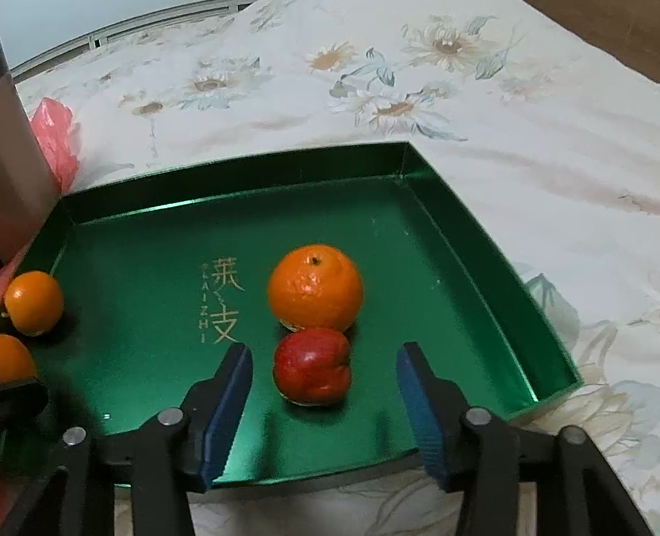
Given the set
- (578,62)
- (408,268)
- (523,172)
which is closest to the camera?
(408,268)

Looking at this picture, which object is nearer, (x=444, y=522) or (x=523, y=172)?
(x=444, y=522)

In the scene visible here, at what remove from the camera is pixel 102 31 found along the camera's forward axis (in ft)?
3.974

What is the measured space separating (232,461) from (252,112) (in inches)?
13.68

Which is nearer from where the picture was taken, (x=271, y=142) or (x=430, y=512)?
(x=430, y=512)

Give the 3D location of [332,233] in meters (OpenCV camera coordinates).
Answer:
(0.002, -0.023, 0.225)

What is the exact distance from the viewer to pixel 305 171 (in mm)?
258

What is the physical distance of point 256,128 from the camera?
0.315 meters

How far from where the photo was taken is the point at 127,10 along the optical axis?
119.2 centimetres

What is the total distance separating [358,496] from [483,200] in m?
0.220

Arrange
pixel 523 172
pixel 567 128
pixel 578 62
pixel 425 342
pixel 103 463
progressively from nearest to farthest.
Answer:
pixel 103 463 → pixel 425 342 → pixel 523 172 → pixel 567 128 → pixel 578 62

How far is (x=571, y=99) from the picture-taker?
309 millimetres

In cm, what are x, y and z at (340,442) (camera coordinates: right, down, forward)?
(0.5, 7.4, 13.2)

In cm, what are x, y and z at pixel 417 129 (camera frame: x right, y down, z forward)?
(8.8, -13.7, 31.4)

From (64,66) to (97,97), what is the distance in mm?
806

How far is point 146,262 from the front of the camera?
205 mm

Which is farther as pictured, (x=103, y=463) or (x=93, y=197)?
(x=93, y=197)

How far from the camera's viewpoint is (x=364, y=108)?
34.8cm

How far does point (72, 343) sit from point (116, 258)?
0.072 meters

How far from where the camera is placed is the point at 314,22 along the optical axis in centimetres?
53.3

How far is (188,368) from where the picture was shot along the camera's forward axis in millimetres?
154

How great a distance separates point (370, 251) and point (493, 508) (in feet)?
0.577

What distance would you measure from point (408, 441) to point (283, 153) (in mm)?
208
